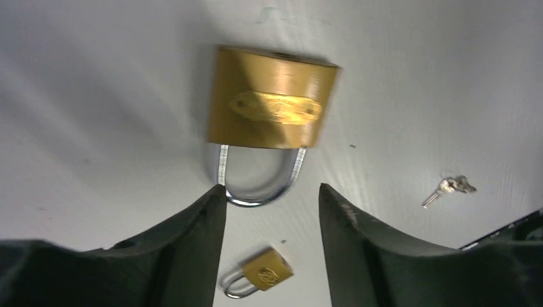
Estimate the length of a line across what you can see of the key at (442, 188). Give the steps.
Physical size ≈ 2.9 cm
Opposite edges: (425, 199), (454, 182)
Size in the image = sqrt((454 - 425)^2 + (199 - 182)^2) = 34 px
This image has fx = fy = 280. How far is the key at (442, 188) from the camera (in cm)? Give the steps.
Distance from the camera = focal length * physical size / size in the image = 280 * 2.9 / 34 = 23.9 cm
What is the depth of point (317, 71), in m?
0.14
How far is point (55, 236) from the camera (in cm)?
17.2
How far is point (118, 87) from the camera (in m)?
0.14
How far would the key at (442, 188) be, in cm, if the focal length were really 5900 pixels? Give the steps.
Distance from the camera = focal length * physical size / size in the image = 5900 * 2.9 / 34 = 503.2 cm
